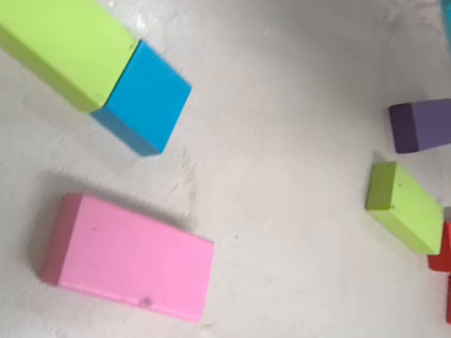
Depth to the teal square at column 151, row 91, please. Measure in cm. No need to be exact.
I'd say 17 cm.
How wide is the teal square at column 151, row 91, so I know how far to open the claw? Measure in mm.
The teal square at column 151, row 91: about 26 mm.
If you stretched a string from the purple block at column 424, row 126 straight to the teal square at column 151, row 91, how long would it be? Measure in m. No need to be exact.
About 0.21 m.
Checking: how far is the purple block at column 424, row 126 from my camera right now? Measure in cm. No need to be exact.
It's roughly 29 cm from the lens.
